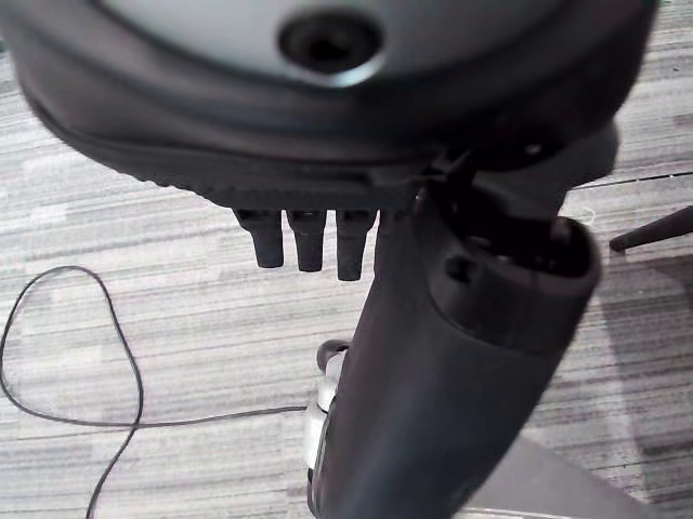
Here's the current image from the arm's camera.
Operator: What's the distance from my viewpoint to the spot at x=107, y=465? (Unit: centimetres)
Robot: Roughly 57.6 cm.
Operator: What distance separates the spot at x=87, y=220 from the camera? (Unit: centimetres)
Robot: Roughly 67.4 cm.
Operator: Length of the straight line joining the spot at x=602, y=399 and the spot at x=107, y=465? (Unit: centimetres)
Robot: Roughly 86.2 cm.
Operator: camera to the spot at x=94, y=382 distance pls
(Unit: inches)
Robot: Roughly 23.8 in.
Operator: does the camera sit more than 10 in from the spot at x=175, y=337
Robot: Yes.
